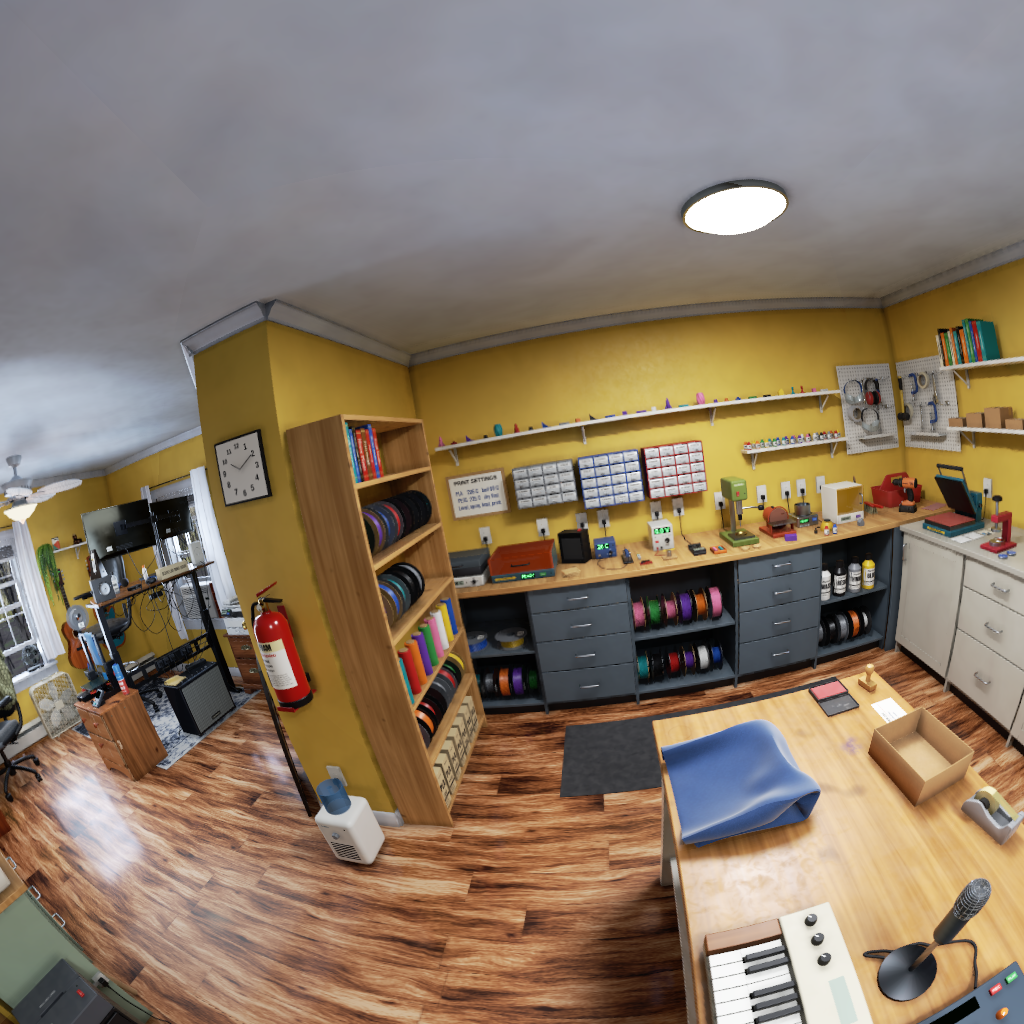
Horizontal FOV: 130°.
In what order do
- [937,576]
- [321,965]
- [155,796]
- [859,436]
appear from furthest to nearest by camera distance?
[859,436], [155,796], [937,576], [321,965]

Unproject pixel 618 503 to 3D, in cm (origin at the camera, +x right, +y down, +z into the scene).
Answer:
(65.4, -5.2, 271.7)

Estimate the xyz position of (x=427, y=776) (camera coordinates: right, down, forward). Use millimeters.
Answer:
(-363, 1135, 1685)

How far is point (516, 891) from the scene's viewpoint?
4.316 feet

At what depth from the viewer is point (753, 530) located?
8.431 feet

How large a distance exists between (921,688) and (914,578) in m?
0.653

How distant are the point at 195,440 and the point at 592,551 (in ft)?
11.369

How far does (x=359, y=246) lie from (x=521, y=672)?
2380mm

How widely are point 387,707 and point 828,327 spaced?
3.488 meters

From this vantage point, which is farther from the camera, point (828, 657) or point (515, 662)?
point (515, 662)

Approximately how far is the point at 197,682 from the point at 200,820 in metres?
1.252

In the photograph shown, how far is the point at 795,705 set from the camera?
103.0 cm

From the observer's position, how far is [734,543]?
2317mm

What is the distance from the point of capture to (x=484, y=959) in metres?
1.002

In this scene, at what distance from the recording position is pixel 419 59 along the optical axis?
0.495 m

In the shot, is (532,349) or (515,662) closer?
(532,349)

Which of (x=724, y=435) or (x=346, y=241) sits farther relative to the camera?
(x=724, y=435)

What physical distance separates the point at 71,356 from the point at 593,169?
1.973 metres

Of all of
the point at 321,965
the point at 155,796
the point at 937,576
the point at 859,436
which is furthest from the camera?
the point at 859,436

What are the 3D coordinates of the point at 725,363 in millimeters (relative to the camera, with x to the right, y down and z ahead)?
(1386, -964, 2595)

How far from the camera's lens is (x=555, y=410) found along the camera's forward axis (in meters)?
2.817

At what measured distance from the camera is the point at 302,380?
1.663m

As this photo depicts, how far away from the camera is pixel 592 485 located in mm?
2719
